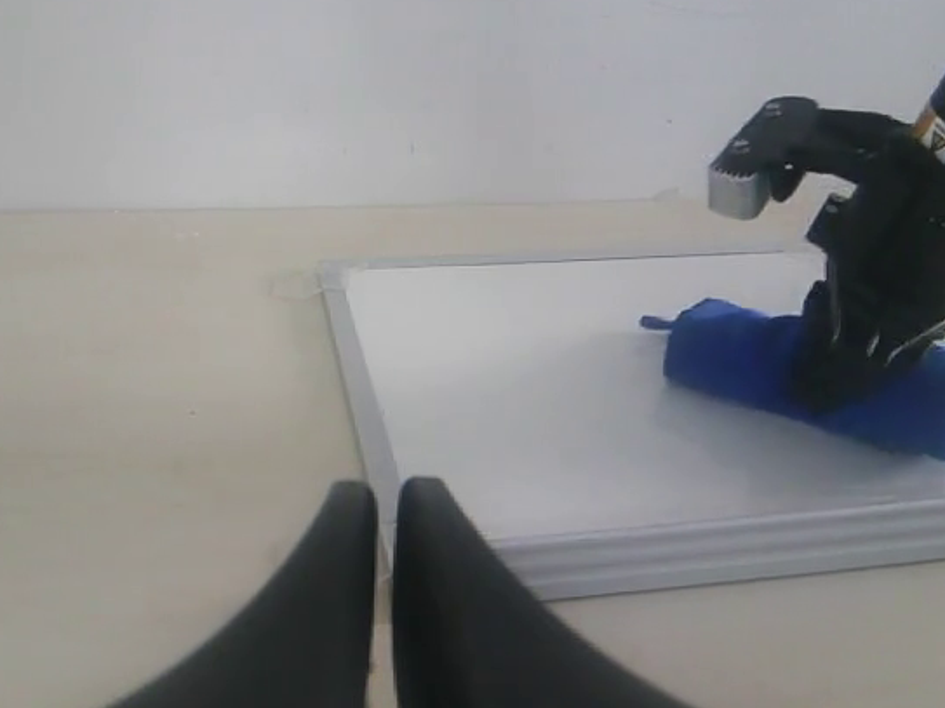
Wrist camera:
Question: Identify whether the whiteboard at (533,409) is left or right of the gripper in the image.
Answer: Right.

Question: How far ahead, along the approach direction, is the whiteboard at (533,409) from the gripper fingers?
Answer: Approximately 12.1 in.

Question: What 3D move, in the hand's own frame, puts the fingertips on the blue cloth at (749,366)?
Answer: 7.2 in right, 3.6 in down and 12.4 in forward.

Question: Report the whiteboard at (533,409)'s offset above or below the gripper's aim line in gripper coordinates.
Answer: 4.4 in down.

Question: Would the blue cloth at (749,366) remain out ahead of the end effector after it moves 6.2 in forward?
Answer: Yes.

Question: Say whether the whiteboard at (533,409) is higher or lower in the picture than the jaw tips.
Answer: Higher.

